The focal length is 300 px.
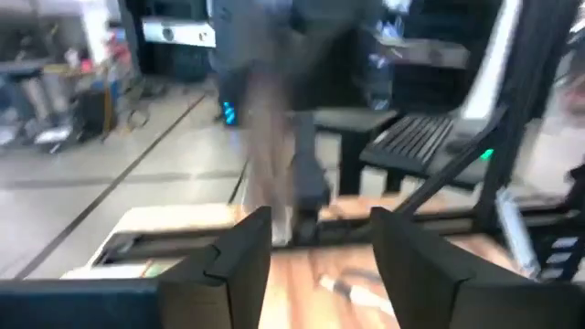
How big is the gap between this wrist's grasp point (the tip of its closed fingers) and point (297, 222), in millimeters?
454

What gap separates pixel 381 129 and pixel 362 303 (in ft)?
1.799

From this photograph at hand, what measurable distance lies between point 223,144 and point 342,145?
2877 mm

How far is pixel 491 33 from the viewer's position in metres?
0.136

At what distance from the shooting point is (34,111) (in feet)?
10.732

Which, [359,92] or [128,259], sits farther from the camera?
[128,259]

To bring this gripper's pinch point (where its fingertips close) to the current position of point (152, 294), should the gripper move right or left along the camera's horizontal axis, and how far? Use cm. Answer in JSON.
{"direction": "left", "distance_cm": 2.7}

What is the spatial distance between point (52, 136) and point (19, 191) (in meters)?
1.082

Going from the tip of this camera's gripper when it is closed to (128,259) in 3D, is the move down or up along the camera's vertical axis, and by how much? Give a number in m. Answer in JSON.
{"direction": "down", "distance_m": 0.148}

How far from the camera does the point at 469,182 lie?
0.653 meters

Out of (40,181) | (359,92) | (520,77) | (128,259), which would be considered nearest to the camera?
(359,92)

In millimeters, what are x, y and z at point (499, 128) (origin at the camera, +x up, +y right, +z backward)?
(66, 346, -497)

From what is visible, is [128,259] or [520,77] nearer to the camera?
[520,77]

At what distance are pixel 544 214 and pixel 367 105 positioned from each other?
2.266 ft

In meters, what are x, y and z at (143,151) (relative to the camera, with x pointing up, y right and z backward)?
(0.184, -1.749, -3.410)

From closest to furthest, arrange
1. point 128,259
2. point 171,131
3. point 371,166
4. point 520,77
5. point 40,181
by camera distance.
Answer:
point 520,77 → point 128,259 → point 371,166 → point 40,181 → point 171,131

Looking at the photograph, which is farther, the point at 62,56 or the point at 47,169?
the point at 62,56

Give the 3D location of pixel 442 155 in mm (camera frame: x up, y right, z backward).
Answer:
(30, 386, -770)

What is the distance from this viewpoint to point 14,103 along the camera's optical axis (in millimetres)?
3114

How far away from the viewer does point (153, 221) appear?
0.648 meters

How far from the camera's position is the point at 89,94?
358.7 cm

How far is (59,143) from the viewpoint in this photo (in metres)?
3.439

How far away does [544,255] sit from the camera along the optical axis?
59.7 cm

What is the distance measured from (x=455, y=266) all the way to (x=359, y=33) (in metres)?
0.105

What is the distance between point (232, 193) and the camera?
2.548 metres

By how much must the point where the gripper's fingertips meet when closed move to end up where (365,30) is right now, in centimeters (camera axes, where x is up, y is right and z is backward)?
(7.9, 2.1, -2.0)

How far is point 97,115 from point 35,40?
37.45 inches
